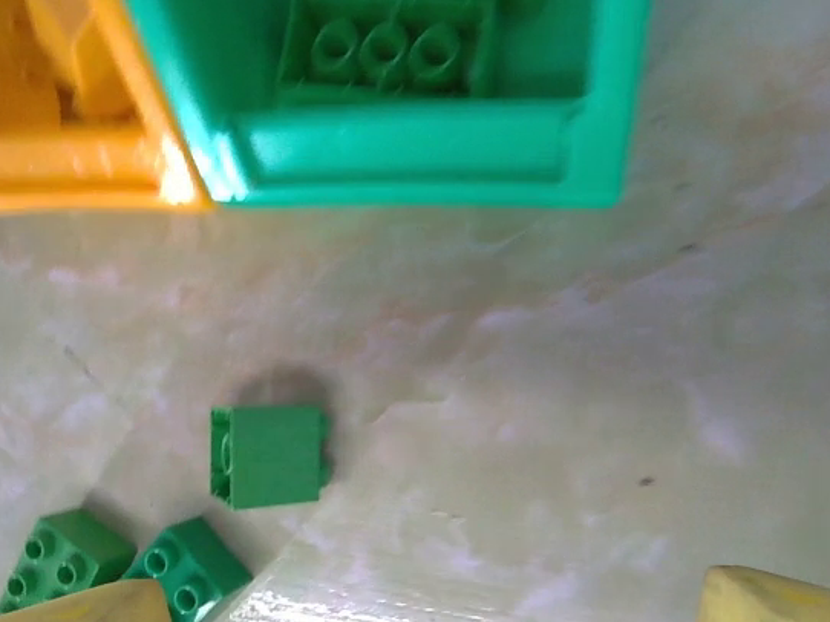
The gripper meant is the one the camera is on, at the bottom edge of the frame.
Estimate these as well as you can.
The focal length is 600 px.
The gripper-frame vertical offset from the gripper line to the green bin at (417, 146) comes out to 5.9 centimeters up.
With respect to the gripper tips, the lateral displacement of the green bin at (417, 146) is 0.3 centimeters to the left.
